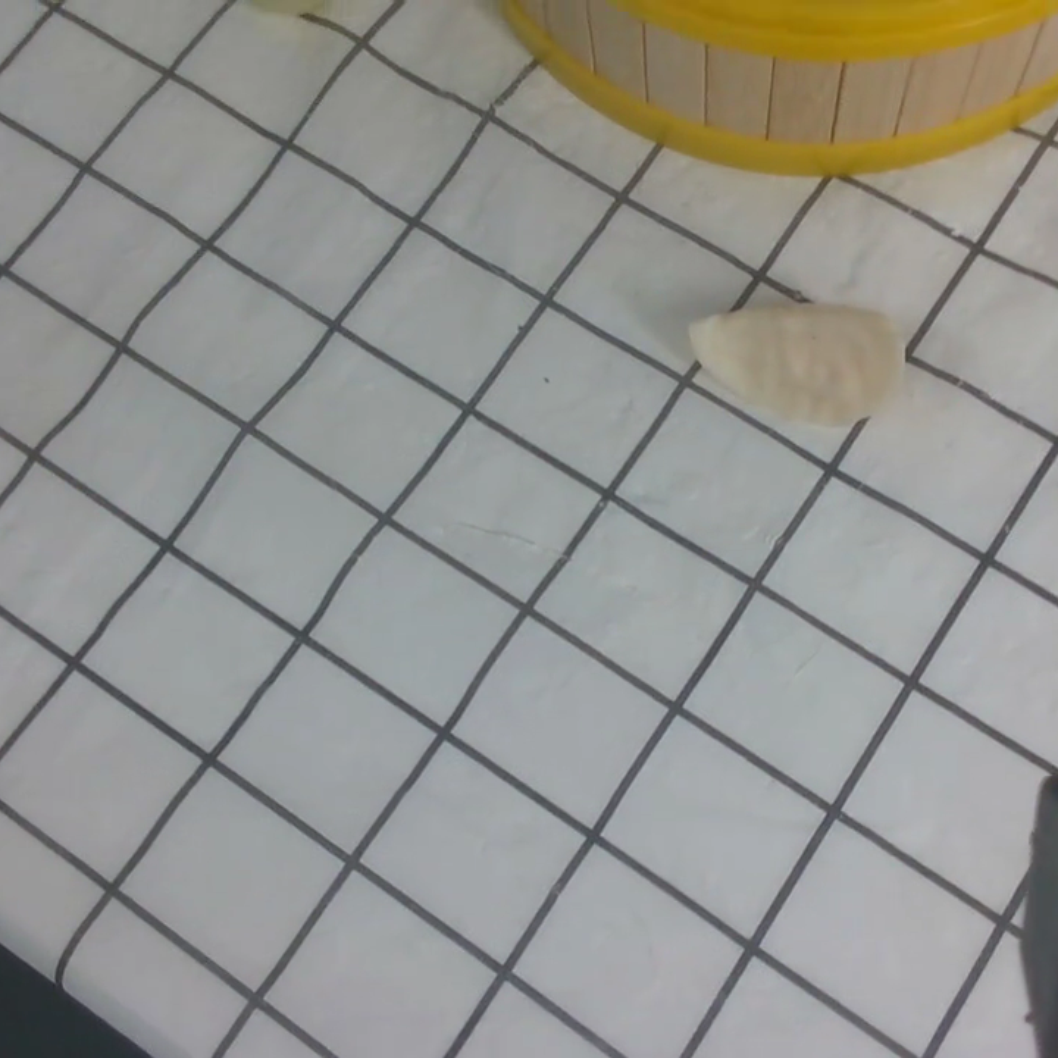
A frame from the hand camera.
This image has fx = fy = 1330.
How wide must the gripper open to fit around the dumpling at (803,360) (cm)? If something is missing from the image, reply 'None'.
3.2 centimetres
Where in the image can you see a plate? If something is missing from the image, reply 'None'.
None
